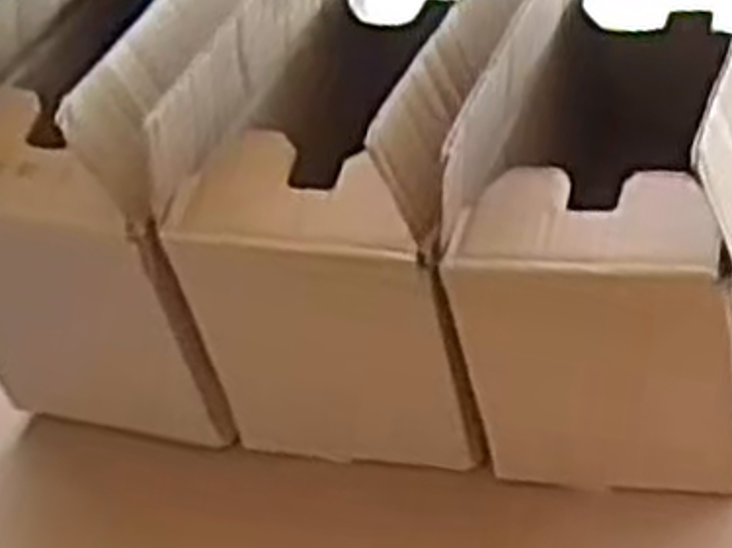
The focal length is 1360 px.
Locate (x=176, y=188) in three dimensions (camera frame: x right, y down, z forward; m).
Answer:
(-0.084, -0.039, 0.654)

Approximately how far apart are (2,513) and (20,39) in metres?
0.24

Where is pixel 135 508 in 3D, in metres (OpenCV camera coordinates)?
(-0.115, 0.121, 0.737)

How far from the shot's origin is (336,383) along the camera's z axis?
72.5 cm

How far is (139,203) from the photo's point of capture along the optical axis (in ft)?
2.13

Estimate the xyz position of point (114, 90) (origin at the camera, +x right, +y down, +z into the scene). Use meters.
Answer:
(-0.109, -0.082, 0.643)

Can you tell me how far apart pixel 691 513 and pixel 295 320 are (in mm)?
222

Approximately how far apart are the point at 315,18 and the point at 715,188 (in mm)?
284

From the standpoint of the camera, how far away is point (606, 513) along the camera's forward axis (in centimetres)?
68.2

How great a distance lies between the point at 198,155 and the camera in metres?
0.67

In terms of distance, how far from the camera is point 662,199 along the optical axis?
59.8cm

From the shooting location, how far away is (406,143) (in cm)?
60.6

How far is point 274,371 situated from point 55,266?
0.12 meters

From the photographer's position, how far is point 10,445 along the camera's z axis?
0.79 metres

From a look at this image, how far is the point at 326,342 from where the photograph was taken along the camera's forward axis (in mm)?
714

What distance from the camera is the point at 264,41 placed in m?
0.69
